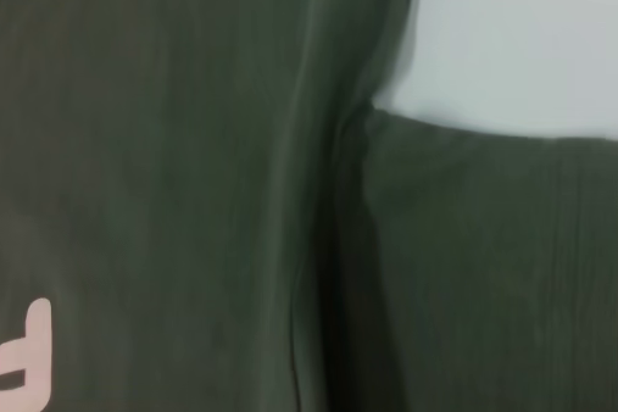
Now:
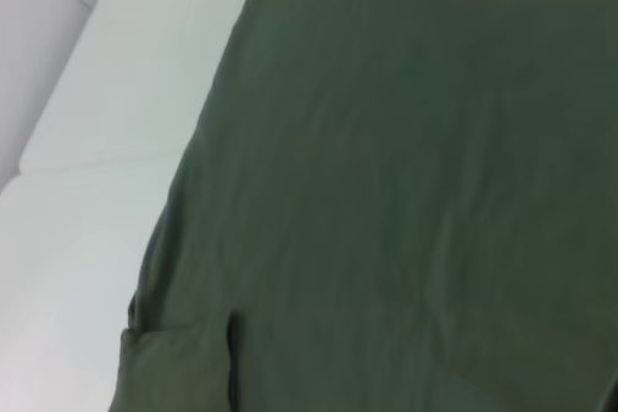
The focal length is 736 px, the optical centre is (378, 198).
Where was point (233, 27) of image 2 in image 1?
out of view
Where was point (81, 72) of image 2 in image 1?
out of view
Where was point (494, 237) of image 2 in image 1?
[5, 50]
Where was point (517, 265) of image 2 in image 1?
[25, 72]
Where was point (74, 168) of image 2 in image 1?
out of view
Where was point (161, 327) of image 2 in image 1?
out of view
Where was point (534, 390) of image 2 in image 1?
[39, 184]
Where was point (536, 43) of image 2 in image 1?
out of view
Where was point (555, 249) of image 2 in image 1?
[57, 48]
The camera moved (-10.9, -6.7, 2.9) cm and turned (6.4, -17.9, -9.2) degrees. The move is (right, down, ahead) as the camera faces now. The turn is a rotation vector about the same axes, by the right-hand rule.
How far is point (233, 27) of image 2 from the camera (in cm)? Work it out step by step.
Match in image 1: out of view, so can't triangulate
Depth by eye ≈ 64.6 cm
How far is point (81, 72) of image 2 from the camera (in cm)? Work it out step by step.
Match in image 1: out of view, so can't triangulate
Depth by eye ≈ 82.1 cm
